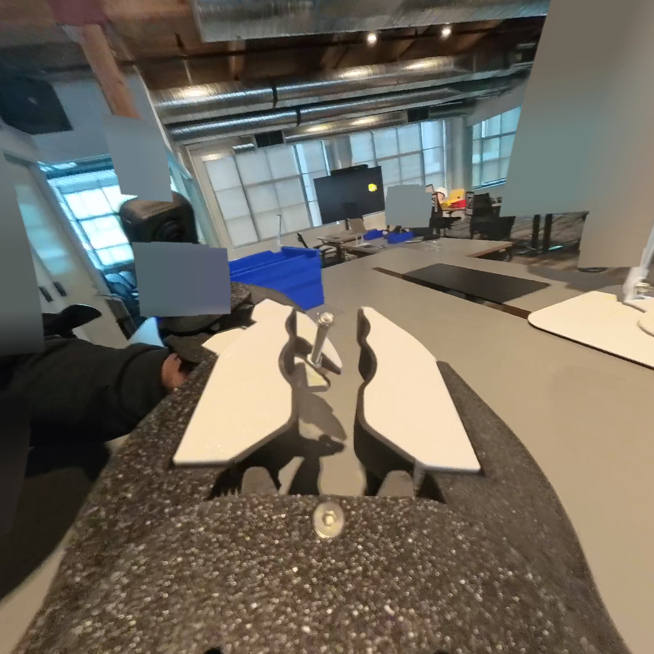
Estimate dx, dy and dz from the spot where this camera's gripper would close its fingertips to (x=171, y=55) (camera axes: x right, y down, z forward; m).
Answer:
(-1.806, -3.148, 3.051)

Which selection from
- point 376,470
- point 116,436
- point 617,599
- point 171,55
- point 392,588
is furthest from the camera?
point 171,55

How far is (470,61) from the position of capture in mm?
4578

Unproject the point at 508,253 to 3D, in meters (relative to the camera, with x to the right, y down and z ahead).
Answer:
(1.955, -0.790, 2.952)

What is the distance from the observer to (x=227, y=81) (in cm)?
372.7

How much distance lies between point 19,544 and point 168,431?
0.855ft

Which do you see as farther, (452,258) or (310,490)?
(452,258)

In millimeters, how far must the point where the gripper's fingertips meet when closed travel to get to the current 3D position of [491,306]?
334

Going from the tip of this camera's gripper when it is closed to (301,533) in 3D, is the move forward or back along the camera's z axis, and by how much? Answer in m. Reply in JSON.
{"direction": "back", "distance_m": 0.096}

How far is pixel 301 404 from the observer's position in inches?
10.79

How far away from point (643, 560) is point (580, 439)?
2.73 inches

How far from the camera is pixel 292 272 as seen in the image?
0.477m

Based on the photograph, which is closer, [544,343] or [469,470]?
[469,470]

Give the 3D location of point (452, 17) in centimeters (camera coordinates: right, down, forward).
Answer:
(113.7, -280.0, 248.5)

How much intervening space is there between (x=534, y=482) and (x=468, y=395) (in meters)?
0.024

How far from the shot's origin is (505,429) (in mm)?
69

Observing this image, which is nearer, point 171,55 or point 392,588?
point 392,588

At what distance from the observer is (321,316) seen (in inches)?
5.76

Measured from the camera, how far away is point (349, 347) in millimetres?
359

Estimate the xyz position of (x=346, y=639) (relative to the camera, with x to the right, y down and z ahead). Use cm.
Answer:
(0.3, 4.2, 3.7)

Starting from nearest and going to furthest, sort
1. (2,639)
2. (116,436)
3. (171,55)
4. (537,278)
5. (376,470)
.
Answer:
(376,470), (2,639), (116,436), (537,278), (171,55)

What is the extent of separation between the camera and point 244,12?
6.205ft

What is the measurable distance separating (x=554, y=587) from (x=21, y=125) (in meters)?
4.794

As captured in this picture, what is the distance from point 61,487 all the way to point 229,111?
5.115 metres

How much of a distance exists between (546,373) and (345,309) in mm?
302

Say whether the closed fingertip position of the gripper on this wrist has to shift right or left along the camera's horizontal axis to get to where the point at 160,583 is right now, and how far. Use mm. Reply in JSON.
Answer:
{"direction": "left", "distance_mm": 24}

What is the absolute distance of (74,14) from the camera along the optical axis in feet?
6.585
